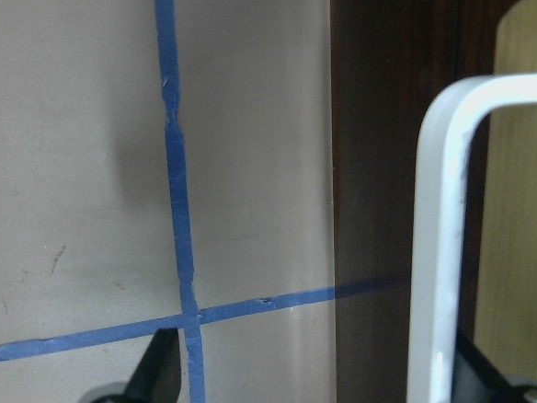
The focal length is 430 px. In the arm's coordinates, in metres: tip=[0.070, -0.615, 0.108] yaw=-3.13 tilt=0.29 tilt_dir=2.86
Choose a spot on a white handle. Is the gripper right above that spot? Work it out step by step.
White handle: at (436, 237)
Going straight down, the gripper lands at: (239, 242)
Offset right in the picture ≈ 0.031 m
Offset up in the picture ≈ 0.047 m
Picture right, in the arm's axes = (cos(yaw), sin(yaw)) = (cos(-3.13), sin(-3.13)) = (-1.000, -0.012)
Picture up, in the arm's axes = (-sin(yaw), cos(yaw)) = (0.012, -1.000)
Move = offset right × picture right + offset up × picture up = 0.031 × (-1.000, -0.012) + 0.047 × (0.012, -1.000) = (-0.030, -0.047) m
Goal = tip + move = (0.070, -0.615) + (-0.030, -0.047) = (0.040, -0.662) m
Length of the move = √((-0.030)² + (-0.047)²) = 0.056 m
Lined up (within 0.02 m)? 0.056 ≥ 0.02, so no
